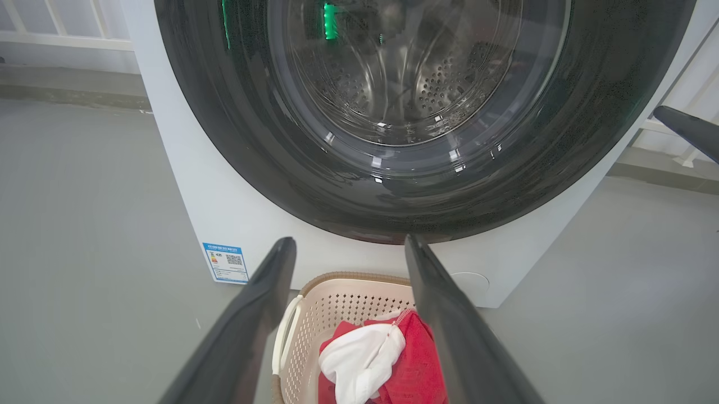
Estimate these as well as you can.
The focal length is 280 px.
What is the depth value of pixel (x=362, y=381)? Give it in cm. I'd estimate 36.1 centimeters.
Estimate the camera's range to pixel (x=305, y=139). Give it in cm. Pixel (x=305, y=139) sits about 35.2 centimeters away.
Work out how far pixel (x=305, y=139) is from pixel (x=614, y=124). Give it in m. About 0.353 meters, straight-line.
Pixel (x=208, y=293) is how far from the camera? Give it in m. Somewhere near 0.527 meters.
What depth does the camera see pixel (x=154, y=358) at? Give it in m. 0.429 meters, roughly.
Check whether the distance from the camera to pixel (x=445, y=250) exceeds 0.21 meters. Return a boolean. true
